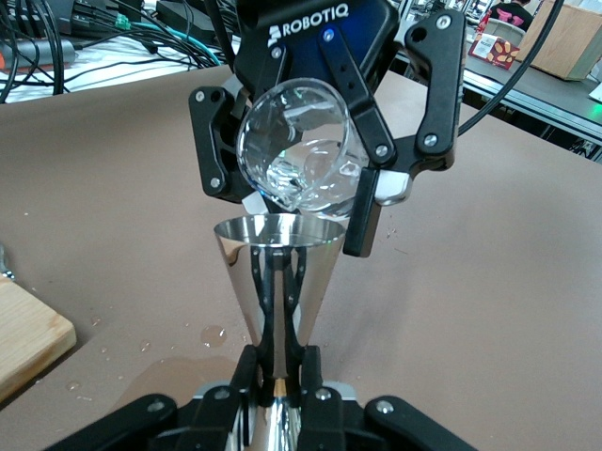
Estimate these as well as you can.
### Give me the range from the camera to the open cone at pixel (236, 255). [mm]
117 mm.

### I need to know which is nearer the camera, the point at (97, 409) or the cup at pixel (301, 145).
The cup at pixel (301, 145).

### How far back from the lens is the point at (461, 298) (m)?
0.361 m.

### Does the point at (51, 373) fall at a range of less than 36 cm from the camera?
Yes.

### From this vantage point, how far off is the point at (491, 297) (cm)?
37.5 cm.

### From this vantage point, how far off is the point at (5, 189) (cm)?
30.6 cm.

